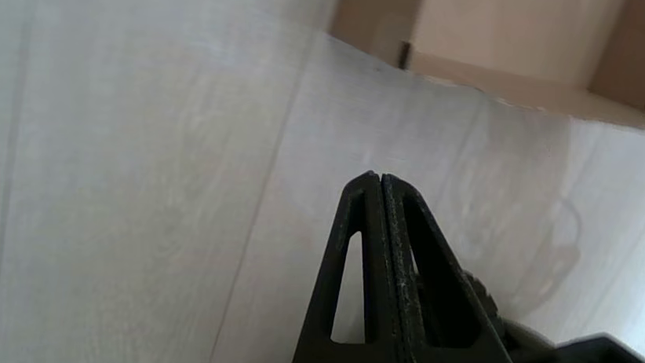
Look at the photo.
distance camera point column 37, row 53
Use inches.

about 13.0 in

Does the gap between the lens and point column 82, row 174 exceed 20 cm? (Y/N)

Y

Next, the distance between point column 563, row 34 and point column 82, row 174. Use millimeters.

about 445 mm

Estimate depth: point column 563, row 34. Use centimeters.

about 49.1 cm

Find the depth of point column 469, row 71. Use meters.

about 0.419 m

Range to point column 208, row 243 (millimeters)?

about 444 mm

